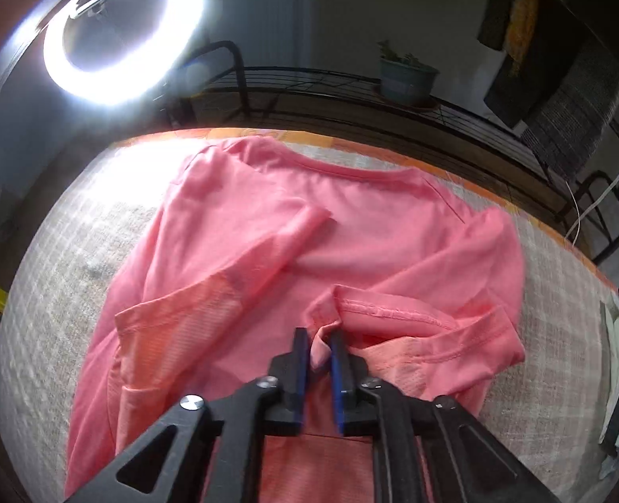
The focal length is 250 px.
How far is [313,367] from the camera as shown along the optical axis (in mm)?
95

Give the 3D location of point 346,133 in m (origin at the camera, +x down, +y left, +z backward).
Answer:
(-0.410, -0.123, -0.781)

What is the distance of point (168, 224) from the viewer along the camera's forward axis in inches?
6.22

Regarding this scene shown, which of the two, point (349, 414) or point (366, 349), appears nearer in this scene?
point (349, 414)

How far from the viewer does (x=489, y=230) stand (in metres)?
0.147

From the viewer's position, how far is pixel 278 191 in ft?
0.603

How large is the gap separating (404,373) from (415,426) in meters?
0.040

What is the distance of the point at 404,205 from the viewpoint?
0.180 metres

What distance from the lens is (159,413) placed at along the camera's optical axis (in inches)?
3.44

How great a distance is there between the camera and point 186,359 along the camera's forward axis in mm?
105

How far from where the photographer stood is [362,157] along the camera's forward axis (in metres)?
0.214

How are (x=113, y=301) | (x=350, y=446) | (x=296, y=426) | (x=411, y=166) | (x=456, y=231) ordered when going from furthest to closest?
(x=411, y=166), (x=456, y=231), (x=113, y=301), (x=350, y=446), (x=296, y=426)

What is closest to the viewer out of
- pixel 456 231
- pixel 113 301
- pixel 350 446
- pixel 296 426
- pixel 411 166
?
pixel 296 426

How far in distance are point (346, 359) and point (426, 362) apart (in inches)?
1.63

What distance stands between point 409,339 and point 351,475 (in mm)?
76

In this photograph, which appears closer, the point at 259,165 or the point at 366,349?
the point at 366,349

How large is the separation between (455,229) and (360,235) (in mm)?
78

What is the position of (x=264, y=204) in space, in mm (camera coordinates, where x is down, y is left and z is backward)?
(-34, 32, -175)

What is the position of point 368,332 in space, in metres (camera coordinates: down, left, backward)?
(0.039, -0.029, -0.114)

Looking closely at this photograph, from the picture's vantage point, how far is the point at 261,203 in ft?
0.576

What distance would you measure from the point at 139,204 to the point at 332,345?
212mm

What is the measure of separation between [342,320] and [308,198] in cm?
9.9

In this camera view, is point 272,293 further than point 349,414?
Yes
